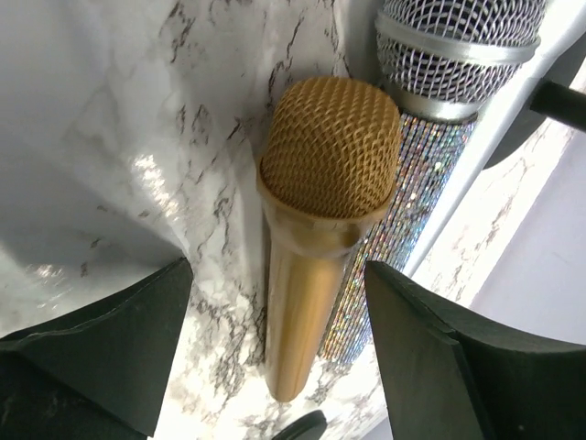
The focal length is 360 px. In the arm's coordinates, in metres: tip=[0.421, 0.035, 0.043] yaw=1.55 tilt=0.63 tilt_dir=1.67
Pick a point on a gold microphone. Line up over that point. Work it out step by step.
Gold microphone: pixel (316, 247)
Where the gripper would land: (280, 269)
Gap right in the image ≈ 0.005 m
Gap up in the image ≈ 0.025 m
Image right, in the arm's axes = (cos(yaw), sin(yaw)) = (cos(1.55), sin(1.55)) = (0.021, 1.000)
Image up, in the arm's axes = (-sin(yaw), cos(yaw)) = (-1.000, 0.021)
Move = gap right · image right + gap up · image up = 0.005 · (0.021, 1.000) + 0.025 · (-1.000, 0.021) = (-0.025, 0.006) m
Target = tip + move = (0.421, 0.035) + (-0.025, 0.006) = (0.396, 0.041) m
Distance to move = √((-0.025)² + 0.006²) = 0.026 m
Lined up before the move (within 0.02 m)? 0.026 ≥ 0.02, so no
